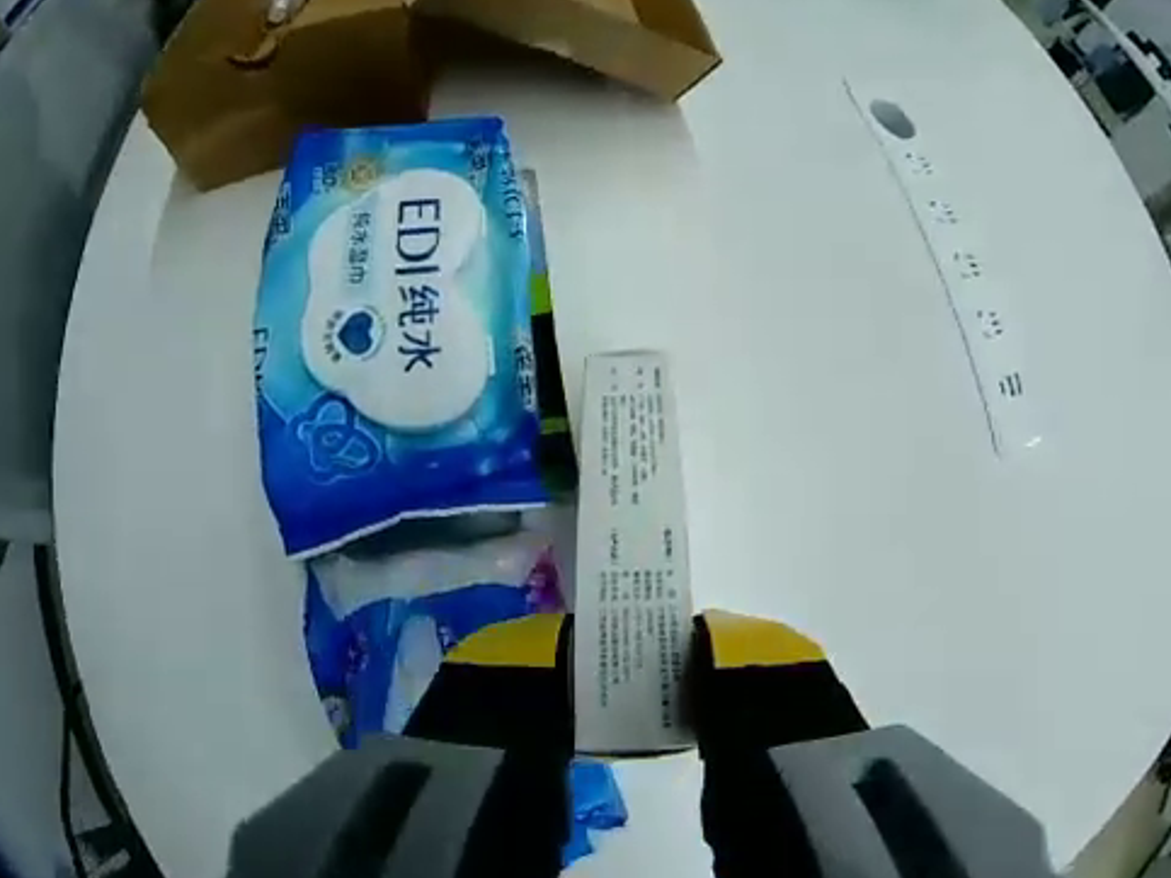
Q: will need to grip the clamped white carton, how wide is it
Give it in centimeters. Answer in JSON.
A: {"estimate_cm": 2.5}
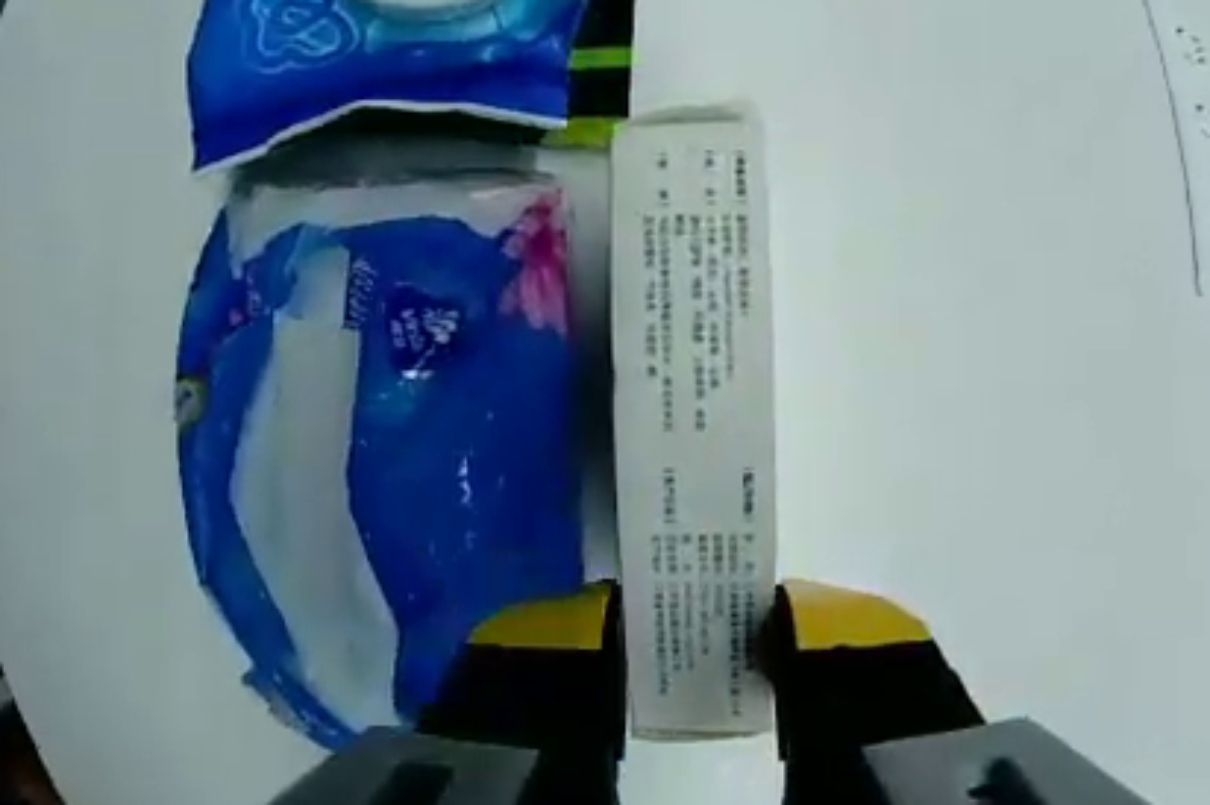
Q: will need to grip the long white carton, how wide is it
Give it in centimeters. Answer in JSON.
A: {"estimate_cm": 2.7}
